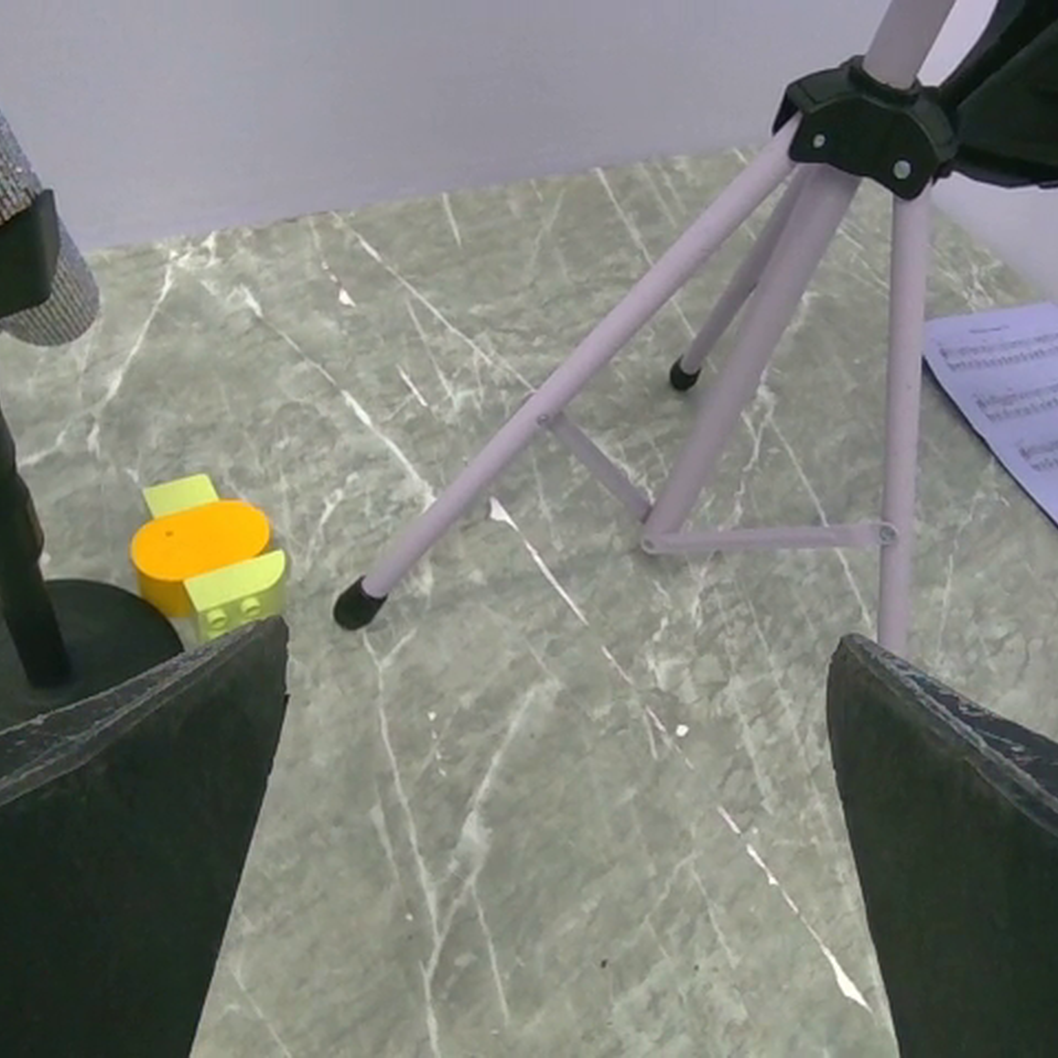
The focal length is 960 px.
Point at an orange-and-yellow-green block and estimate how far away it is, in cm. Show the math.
Position in the image: (208, 563)
Edge pixels: (139, 579), (269, 529)
Size in the image = sqrt((269 - 139)**2 + (579 - 529)**2) = 139 px
Physical size ~ 6.2 cm
Distance = focal length * physical size / size in the image = 960 * 6.2 / 139 = 42.8 cm
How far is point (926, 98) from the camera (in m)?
0.337
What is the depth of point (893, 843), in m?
0.116
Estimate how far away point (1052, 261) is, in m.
0.889
